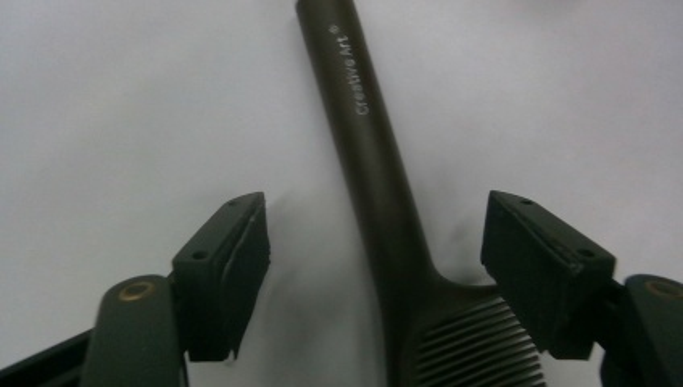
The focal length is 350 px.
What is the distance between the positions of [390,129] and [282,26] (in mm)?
57

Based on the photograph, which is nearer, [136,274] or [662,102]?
[136,274]

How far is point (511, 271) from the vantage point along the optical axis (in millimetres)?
82

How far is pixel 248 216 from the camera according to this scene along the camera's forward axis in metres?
0.081

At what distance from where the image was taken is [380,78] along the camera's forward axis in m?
0.125

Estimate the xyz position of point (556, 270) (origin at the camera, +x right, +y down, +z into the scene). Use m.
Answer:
(0.041, 0.014, 0.066)

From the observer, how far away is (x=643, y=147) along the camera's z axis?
0.129 meters

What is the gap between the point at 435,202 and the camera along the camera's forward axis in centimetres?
12.0

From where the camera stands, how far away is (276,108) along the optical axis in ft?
0.395

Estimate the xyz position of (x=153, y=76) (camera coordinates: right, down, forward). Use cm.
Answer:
(-6.4, -4.0, 11.9)

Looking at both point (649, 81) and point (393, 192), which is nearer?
point (393, 192)

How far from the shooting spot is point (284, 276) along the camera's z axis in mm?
113

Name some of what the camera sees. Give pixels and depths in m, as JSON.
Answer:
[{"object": "brush handle", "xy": [363, 121], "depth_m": 0.104}]

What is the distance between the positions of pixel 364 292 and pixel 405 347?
2.1 centimetres

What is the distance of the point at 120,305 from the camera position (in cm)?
5.8

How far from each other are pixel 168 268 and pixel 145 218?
1.8 centimetres

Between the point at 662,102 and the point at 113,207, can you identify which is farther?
the point at 662,102
